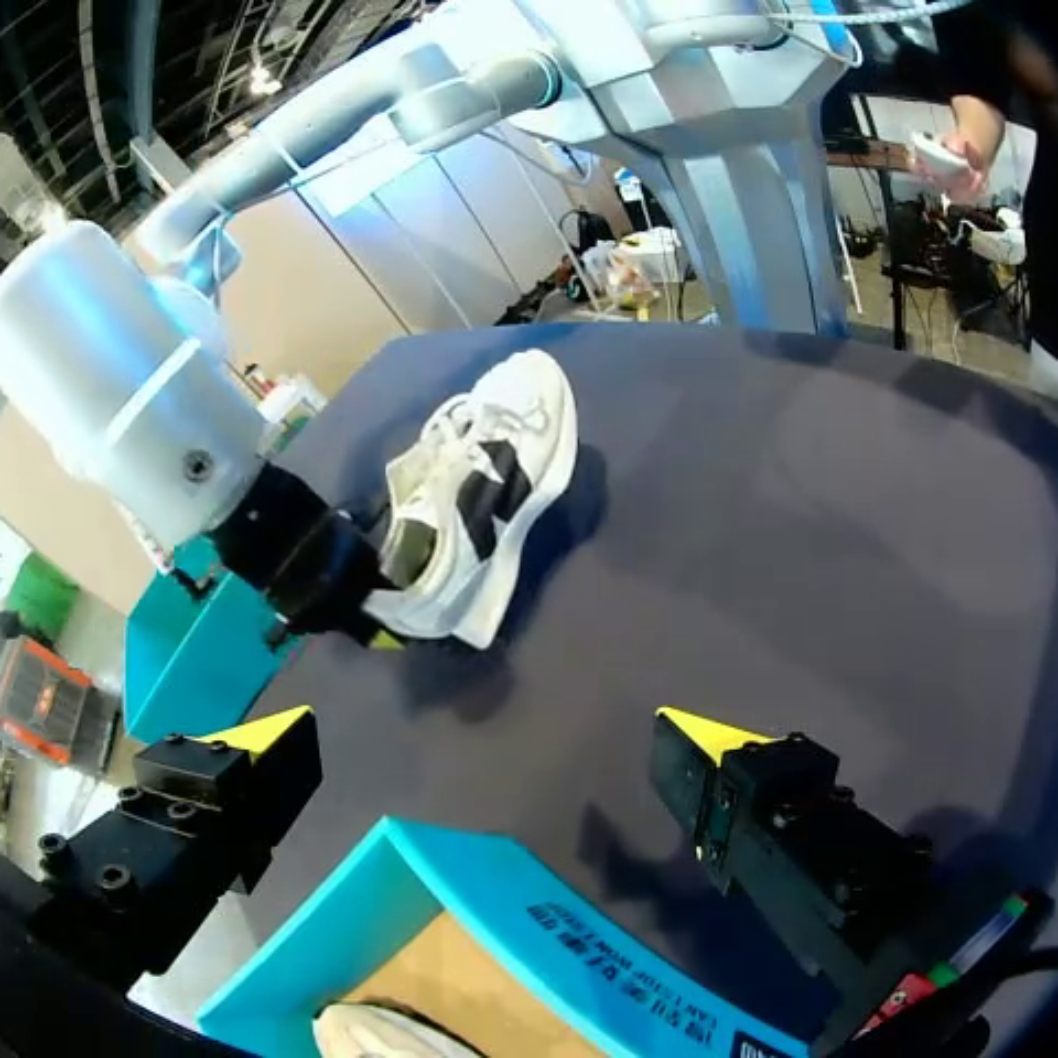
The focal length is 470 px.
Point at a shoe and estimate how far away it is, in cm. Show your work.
Position in the image: (494, 452)
Endpoints: (397, 457), (531, 522)
Span in pixels = sqrt((531 - 397)**2 + (522 - 457)**2) = 149 px
True span ~ 12.6 cm
Depth = focal length * true span / span in pixels = 470 * 12.6 / 149 = 39.7 cm
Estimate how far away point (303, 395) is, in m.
1.817
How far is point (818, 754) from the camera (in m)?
0.065
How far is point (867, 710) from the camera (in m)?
0.226
